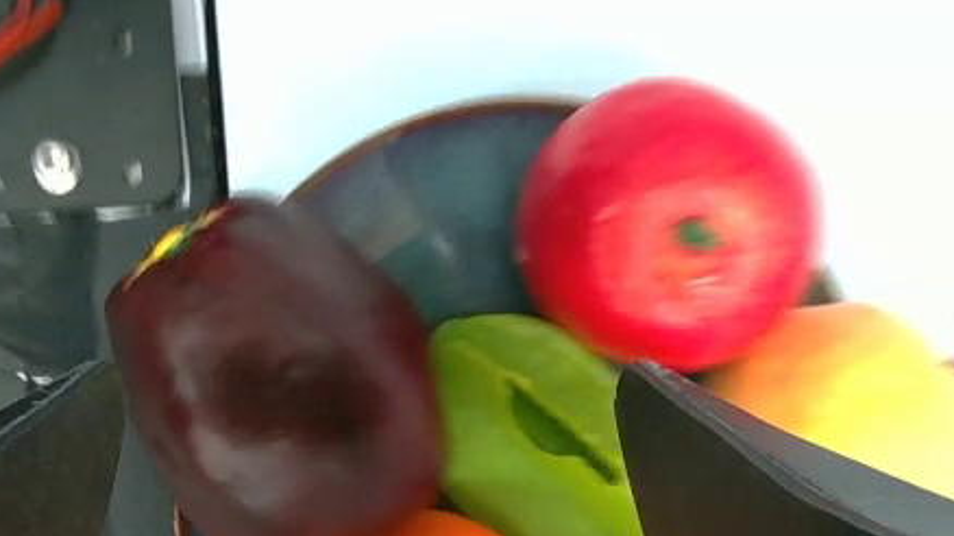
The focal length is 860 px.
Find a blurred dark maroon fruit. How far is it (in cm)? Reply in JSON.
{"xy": [279, 375], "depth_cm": 17.6}
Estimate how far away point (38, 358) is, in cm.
25.2
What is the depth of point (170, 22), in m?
0.261
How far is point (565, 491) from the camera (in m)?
0.224
